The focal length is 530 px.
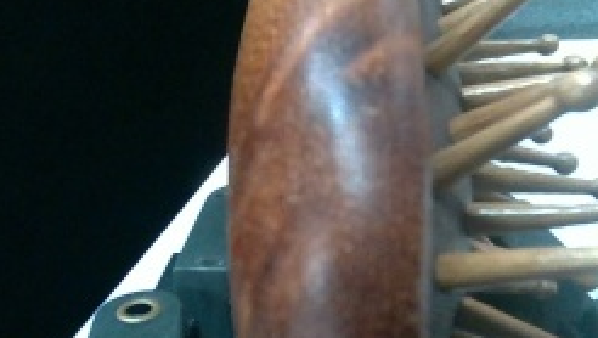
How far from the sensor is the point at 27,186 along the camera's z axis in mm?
1139

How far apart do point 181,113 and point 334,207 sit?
4.217ft

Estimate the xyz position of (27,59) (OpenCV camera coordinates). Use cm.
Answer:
(-54.2, -21.8, 106.9)

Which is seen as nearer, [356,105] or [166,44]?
[356,105]

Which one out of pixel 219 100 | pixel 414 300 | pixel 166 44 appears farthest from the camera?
pixel 219 100

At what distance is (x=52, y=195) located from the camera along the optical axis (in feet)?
3.846

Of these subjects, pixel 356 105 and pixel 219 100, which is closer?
pixel 356 105

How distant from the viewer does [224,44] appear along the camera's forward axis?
1315 mm

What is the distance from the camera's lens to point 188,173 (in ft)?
4.448

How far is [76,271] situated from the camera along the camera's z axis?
4.073ft

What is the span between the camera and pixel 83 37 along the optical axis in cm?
111.6

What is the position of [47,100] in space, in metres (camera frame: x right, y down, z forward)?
(-0.526, -0.142, 1.116)

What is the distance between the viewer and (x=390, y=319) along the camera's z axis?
0.053 meters

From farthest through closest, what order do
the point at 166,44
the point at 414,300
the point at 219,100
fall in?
the point at 219,100 > the point at 166,44 > the point at 414,300

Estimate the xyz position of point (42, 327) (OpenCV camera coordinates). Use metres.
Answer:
(-0.599, 0.370, 1.215)

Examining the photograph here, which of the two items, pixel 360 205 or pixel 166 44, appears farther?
pixel 166 44

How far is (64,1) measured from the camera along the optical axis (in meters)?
1.073

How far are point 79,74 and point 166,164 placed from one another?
295 mm

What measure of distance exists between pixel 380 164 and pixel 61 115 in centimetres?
120.9

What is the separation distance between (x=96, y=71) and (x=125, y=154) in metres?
0.201

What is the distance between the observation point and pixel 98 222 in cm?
124.8

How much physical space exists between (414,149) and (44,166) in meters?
1.230
